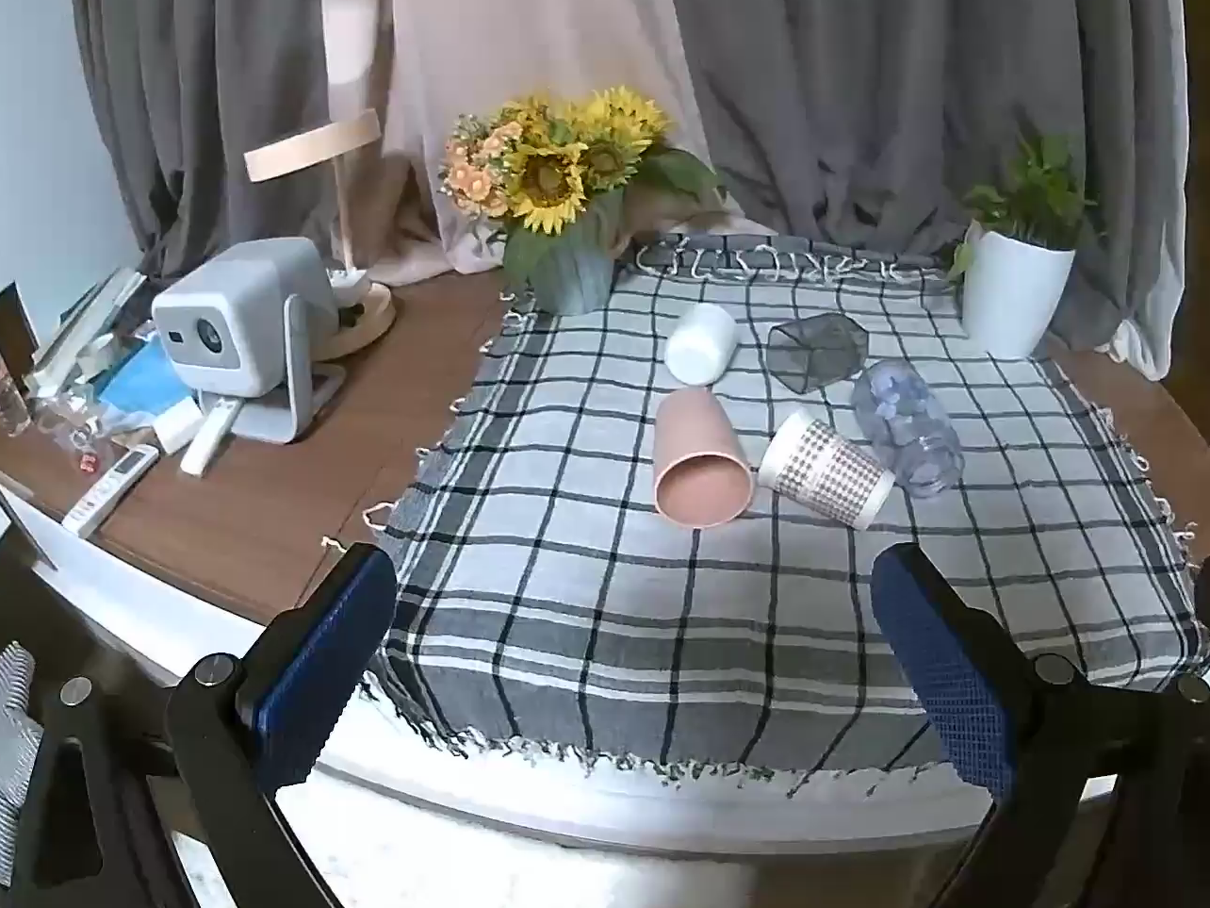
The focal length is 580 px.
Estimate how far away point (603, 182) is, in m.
0.558
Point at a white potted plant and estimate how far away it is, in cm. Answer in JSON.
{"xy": [1014, 259], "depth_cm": 53.5}
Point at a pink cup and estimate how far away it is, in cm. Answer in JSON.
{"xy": [705, 485], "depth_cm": 44.2}
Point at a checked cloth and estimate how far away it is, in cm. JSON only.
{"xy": [558, 617], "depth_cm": 37.0}
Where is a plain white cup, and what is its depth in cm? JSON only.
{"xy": [699, 349], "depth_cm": 56.1}
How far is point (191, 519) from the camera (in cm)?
44.2
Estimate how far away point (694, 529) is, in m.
0.432
